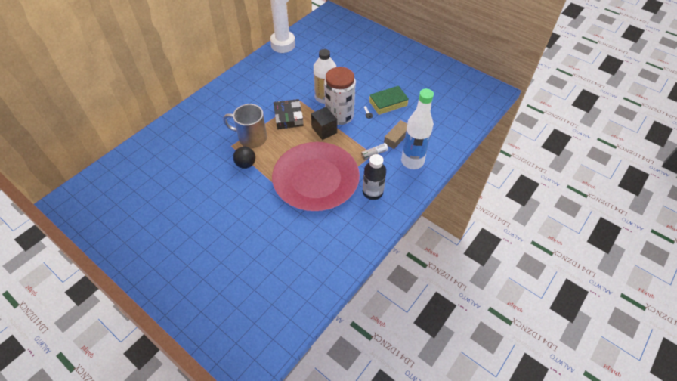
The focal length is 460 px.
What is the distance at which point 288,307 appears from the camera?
3.207 ft

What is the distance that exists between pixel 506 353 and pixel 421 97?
47.99 inches

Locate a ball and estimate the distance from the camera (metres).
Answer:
[244,157], 1.153 metres

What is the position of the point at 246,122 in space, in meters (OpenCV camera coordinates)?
(-0.248, -0.185, 1.254)

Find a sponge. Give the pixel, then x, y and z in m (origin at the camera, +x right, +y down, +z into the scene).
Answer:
(388, 100), at (0.142, -0.255, 1.308)

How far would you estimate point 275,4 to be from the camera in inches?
53.19

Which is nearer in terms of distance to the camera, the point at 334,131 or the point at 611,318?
the point at 334,131

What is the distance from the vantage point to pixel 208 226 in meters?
1.093

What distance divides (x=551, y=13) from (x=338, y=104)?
583 millimetres

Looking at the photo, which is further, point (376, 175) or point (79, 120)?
point (79, 120)

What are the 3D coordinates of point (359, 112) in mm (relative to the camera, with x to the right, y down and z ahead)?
(59, -222, 1319)

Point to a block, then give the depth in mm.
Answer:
(324, 123), 1215 mm

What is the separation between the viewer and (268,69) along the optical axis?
56.06 inches

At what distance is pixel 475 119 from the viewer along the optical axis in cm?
130.5

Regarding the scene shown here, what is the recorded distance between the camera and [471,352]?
1.787 meters

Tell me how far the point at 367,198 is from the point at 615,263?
4.787ft

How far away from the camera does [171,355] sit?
0.708 meters

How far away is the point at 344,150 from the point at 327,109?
0.127m

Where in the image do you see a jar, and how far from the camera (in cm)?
(340, 94), 118.9 cm

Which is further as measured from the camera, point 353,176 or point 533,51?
point 533,51

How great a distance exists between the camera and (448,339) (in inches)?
71.47
